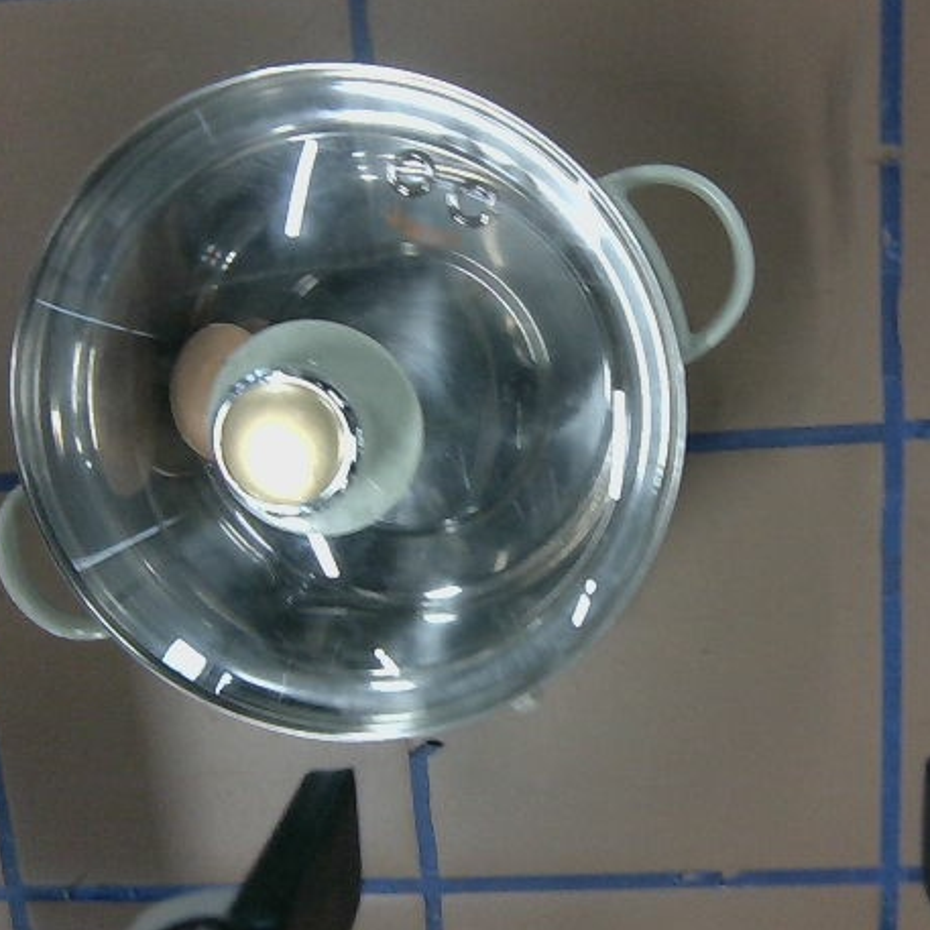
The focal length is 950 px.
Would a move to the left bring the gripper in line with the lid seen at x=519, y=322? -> yes
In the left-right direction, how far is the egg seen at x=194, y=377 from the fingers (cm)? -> left: 16.4 centimeters
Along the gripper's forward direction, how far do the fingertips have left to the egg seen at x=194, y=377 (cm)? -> 23.4 centimeters
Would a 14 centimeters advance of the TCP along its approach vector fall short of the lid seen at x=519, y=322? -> yes
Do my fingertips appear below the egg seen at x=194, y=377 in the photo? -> yes
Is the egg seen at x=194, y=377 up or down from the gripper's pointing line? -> up
